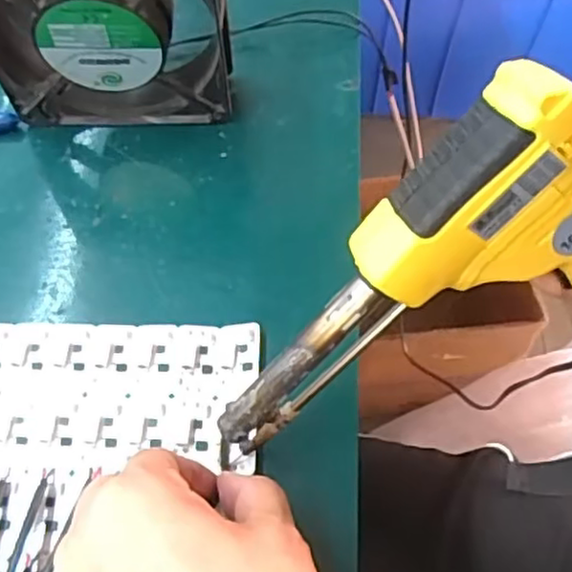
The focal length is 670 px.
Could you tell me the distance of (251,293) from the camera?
0.319 m

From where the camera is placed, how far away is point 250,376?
0.294m

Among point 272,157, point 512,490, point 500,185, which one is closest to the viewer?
point 500,185

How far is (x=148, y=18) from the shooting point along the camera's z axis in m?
0.303

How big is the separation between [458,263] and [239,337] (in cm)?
12.1

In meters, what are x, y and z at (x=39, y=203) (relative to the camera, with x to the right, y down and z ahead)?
(-0.131, -0.044, 0.347)

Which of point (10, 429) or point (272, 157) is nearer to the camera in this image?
point (10, 429)

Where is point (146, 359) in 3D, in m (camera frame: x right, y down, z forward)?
(-0.064, 0.033, 0.301)

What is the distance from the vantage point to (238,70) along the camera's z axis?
39.4 centimetres

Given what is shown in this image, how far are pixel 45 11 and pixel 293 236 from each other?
0.507 feet

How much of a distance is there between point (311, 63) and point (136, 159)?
122 millimetres

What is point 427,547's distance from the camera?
0.426m

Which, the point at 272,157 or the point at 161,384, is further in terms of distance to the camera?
the point at 272,157

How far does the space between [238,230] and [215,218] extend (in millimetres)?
15

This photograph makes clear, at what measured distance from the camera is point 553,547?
412mm

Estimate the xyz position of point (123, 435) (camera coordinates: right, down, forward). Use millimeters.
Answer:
(-71, 65, 285)

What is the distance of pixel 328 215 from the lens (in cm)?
33.7

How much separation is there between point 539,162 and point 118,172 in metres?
0.231

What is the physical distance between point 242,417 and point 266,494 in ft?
0.100

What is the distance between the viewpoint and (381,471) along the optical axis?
0.460 meters

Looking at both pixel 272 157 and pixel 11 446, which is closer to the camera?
pixel 11 446

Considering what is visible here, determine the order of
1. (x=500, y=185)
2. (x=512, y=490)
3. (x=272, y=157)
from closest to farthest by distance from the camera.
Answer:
1. (x=500, y=185)
2. (x=272, y=157)
3. (x=512, y=490)

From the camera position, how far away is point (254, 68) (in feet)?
1.306
